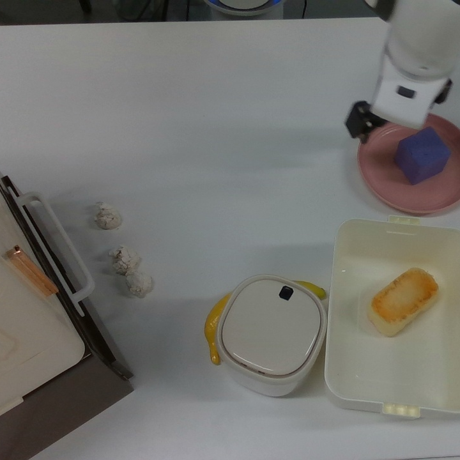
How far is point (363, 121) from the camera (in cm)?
78.2
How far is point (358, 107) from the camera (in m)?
0.775
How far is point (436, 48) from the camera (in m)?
0.600
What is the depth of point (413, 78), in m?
0.662
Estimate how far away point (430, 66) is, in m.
0.638
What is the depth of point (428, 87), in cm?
66.7
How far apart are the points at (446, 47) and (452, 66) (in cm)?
5.6
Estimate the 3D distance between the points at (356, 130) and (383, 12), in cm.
20.1
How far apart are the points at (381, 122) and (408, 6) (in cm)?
23.0
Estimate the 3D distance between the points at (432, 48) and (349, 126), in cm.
23.1
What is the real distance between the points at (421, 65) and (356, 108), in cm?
14.9
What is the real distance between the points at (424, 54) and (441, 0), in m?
0.076
